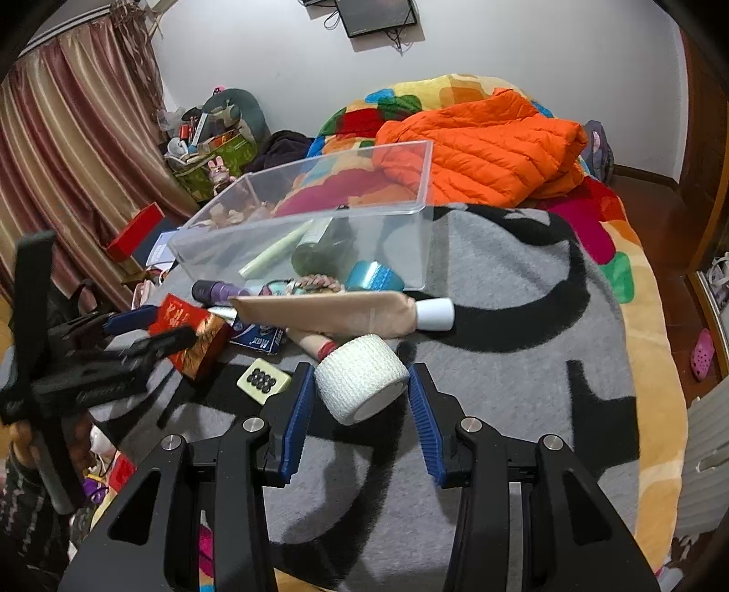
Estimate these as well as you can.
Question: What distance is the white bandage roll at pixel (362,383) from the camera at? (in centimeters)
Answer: 10.6 cm, roughly.

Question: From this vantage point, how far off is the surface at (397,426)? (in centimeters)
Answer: The depth is 14.4 cm.

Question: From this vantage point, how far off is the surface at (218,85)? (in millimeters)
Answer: I'd estimate 1371 mm.

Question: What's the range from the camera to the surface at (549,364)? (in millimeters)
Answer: Looks like 141 mm.

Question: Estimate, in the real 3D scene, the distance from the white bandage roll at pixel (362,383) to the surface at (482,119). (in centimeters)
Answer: About 63.4 cm, straight-line.

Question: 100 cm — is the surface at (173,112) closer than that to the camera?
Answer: no

